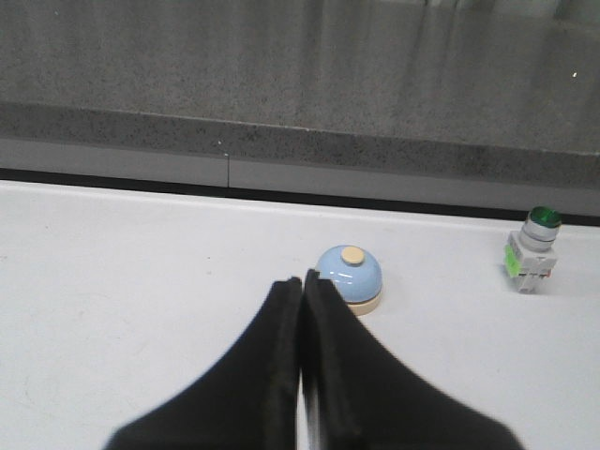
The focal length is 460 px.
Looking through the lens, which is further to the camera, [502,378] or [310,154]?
[310,154]

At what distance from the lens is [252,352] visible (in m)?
0.084

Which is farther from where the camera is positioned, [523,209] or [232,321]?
[523,209]

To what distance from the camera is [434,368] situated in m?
0.356

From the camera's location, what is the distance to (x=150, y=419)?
61 mm

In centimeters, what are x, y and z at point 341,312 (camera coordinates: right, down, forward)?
(0.9, 2.4, 10.1)

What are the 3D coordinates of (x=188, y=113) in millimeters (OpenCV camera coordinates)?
(-110, -89, 454)

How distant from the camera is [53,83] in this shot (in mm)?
483

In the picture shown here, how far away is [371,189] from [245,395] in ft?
1.490

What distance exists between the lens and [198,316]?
1.232 feet

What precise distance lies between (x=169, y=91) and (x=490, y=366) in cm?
40.2

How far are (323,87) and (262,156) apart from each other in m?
0.132

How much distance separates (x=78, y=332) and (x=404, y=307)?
0.265 metres

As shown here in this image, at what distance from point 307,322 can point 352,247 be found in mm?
293

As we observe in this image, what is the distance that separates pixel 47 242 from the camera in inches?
16.90

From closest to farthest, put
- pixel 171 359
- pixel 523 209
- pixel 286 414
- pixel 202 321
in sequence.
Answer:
pixel 286 414 → pixel 171 359 → pixel 202 321 → pixel 523 209

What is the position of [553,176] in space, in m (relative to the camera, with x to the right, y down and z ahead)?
(0.257, -0.028, 0.471)

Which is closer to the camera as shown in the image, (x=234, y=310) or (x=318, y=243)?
(x=234, y=310)

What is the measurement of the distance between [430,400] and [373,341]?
22mm

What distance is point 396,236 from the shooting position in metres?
0.482

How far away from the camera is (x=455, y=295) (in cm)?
42.1

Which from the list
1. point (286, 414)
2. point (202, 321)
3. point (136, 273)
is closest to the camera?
point (286, 414)

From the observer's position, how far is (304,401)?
0.346 ft
